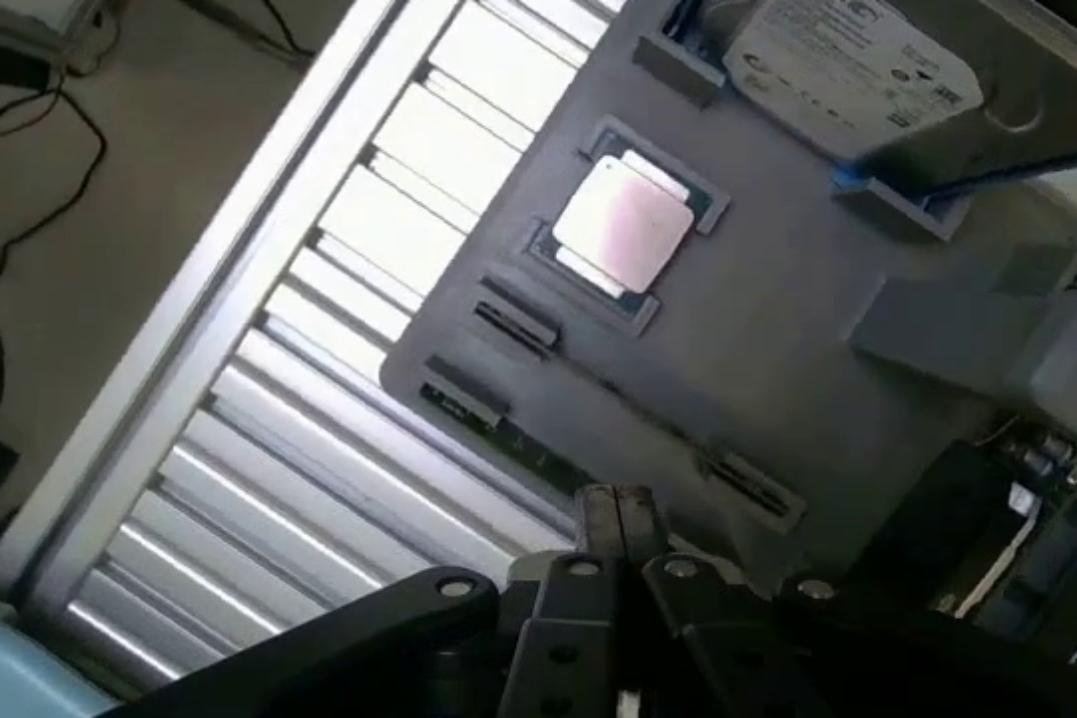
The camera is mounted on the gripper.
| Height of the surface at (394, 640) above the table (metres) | 0.225 |
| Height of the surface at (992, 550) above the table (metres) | 0.079 |
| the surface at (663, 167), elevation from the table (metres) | 0.018 |
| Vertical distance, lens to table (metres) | 0.313 |
